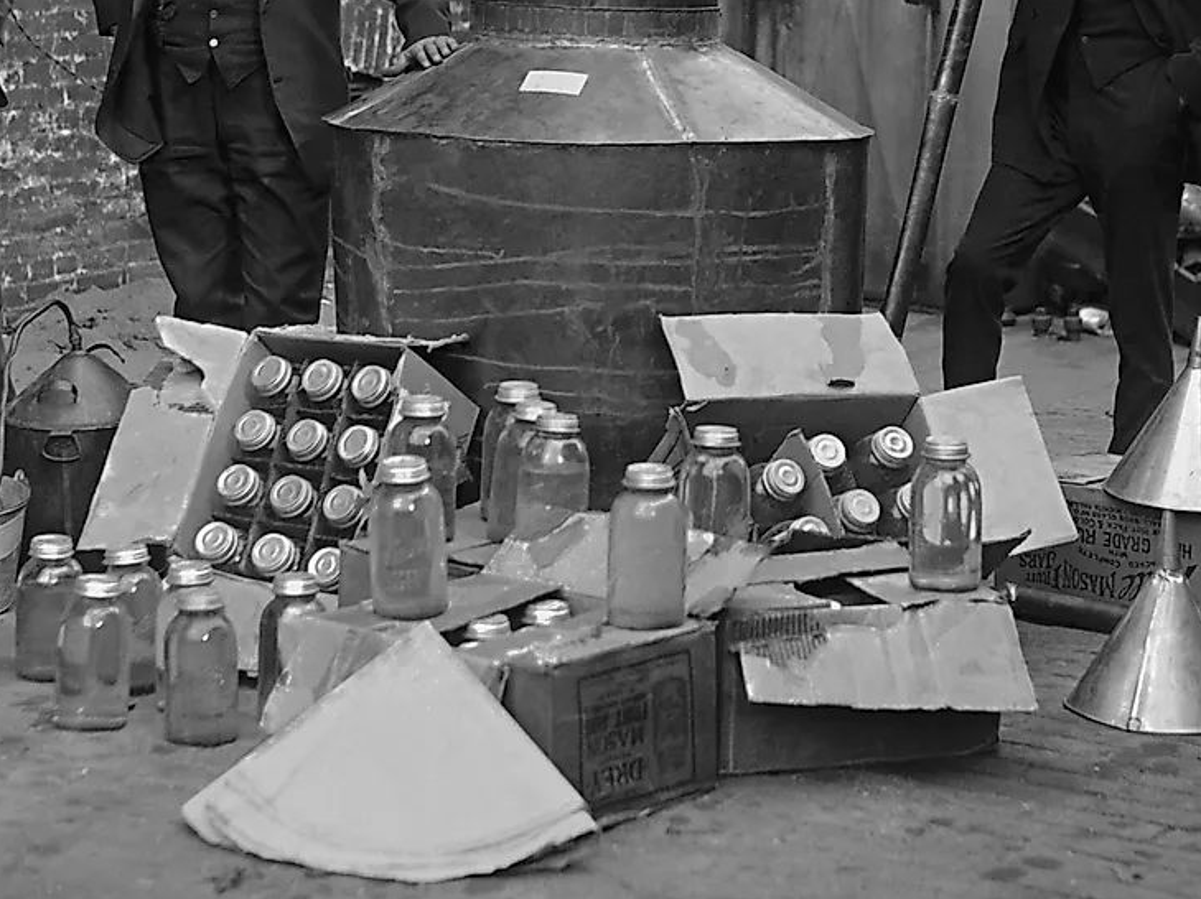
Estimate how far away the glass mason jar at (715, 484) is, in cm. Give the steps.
Endpoints: (712, 424), (717, 540)
True size ≈ 24.2 cm
Size in the image = sqrt((717 - 712)^2 + (540 - 424)^2) = 116 px
Focal length ≈ 2830 px
Distance from the camera = focal length * true size / size in the image = 2830 * 24.2 / 116 = 590.4 cm
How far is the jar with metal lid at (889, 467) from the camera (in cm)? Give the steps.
Endpoints: (883, 427), (883, 500)
True size ≈ 15.8 cm
Size in the image = 500 - 427 = 73 px
Distance from the camera = focal length * true size / size in the image = 2830 * 15.8 / 73 = 612.5 cm
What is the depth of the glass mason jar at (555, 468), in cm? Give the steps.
Endpoints: (552, 411), (540, 538)
True size ≈ 27.3 cm
Size in the image = sqrt((552 - 540)^2 + (538 - 411)^2) = 128 px
Distance from the camera = focal length * true size / size in the image = 2830 * 27.3 / 128 = 603.6 cm
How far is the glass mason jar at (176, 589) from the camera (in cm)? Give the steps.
Endpoints: (195, 560), (160, 684)
True size ≈ 25.1 cm
Size in the image = sqrt((195 - 160)^2 + (684 - 560)^2) = 129 px
Distance from the camera = focal length * true size / size in the image = 2830 * 25.1 / 129 = 550.6 cm
